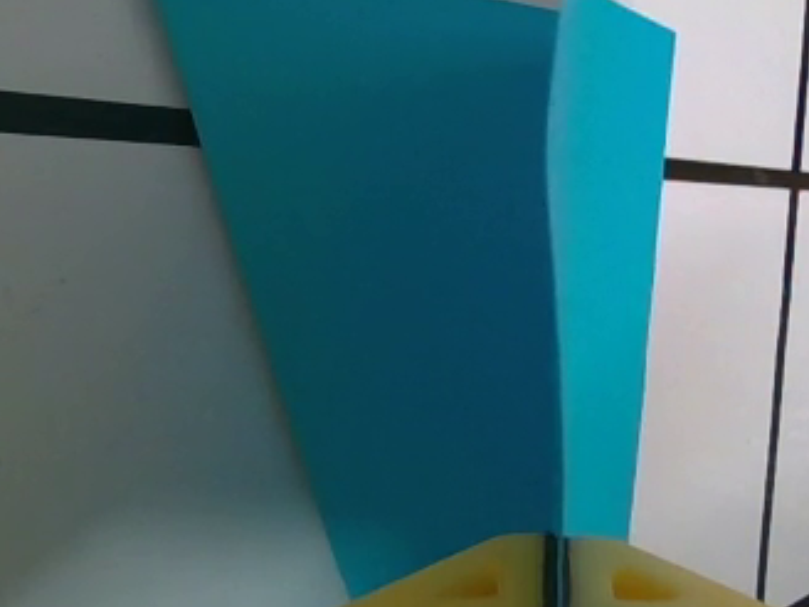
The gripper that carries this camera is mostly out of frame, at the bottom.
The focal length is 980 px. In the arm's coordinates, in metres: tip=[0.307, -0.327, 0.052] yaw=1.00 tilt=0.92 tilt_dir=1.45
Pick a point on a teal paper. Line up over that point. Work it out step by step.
Teal paper: pixel (457, 341)
Going straight down, the gripper lands at: (304, 485)
Gap right in the image ≈ 0.021 m
Gap up in the image ≈ 0.015 m
Image right, in the arm's axes = (cos(yaw), sin(yaw)) = (cos(1.00), sin(1.00)) = (0.540, 0.841)
Image up, in the arm's axes = (-sin(yaw), cos(yaw)) = (-0.841, 0.540)
Move = gap right · image right + gap up · image up = 0.021 · (0.540, 0.841) + 0.015 · (-0.841, 0.540) = (-0.001, 0.026) m
Target = tip + move = (0.307, -0.327) + (-0.001, 0.026) = (0.306, -0.301) m
Distance to move = √((-0.001)² + 0.026²) = 0.026 m
Lined up before moving (within 0.02 m)? 0.026 ≥ 0.02, so no
